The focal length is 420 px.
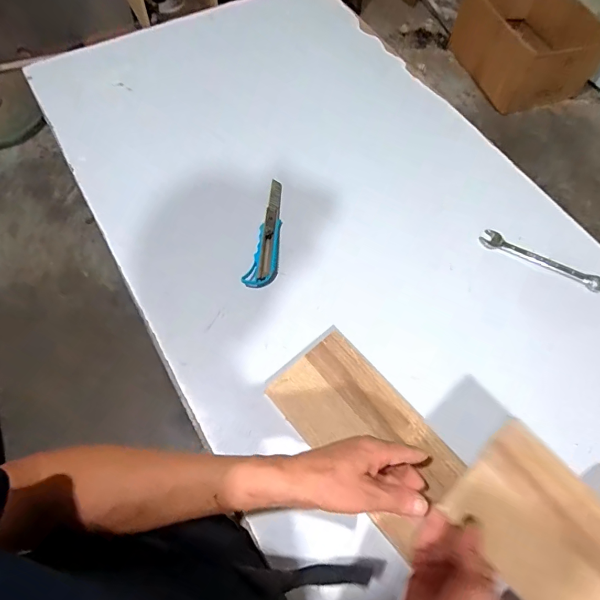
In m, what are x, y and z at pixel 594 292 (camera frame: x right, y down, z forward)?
(0.467, -0.012, 0.660)

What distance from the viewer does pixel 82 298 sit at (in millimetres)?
1764

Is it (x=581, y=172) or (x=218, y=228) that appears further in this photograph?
(x=581, y=172)

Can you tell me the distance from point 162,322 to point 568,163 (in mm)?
2211

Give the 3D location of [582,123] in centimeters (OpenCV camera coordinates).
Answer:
(143.1, -89.1, 210.9)

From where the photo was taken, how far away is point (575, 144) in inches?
81.63

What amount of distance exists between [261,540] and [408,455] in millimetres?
216

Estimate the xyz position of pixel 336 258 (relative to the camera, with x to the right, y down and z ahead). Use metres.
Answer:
(0.060, -0.069, 0.690)

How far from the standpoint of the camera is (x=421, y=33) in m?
2.385

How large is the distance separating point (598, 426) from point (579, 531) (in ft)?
0.792

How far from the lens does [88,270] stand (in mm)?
1697

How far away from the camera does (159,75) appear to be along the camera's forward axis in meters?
0.821

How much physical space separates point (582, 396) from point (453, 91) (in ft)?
6.864

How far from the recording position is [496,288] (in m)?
0.687

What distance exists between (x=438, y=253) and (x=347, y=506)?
46.6 cm

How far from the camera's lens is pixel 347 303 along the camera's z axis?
67.3cm

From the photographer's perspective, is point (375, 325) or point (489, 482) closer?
point (489, 482)

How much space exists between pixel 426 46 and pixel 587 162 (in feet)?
3.602

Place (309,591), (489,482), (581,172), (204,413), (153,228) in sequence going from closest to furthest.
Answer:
(489,482) → (309,591) → (204,413) → (153,228) → (581,172)

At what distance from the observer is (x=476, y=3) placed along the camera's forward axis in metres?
2.101

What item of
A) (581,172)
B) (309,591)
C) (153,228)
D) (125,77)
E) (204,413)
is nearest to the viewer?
(309,591)

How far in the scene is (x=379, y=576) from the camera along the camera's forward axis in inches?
19.13

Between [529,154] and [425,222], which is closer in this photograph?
[425,222]
